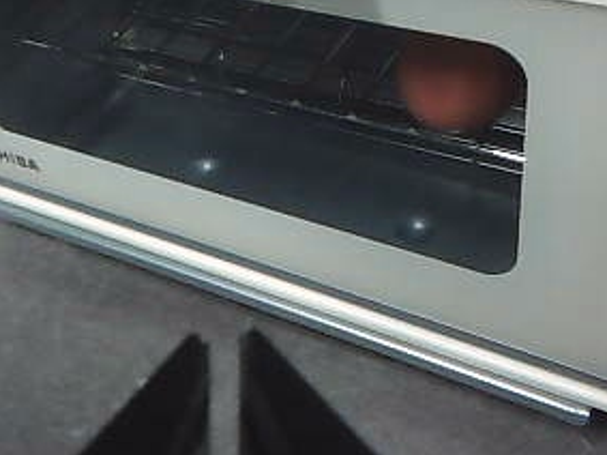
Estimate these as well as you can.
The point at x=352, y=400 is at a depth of 37 centimeters.
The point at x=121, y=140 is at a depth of 45 centimeters.
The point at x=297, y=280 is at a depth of 36 centimeters.
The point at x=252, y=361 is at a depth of 11 centimeters.
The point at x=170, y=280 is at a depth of 42 centimeters.
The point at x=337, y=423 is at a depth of 10 centimeters.
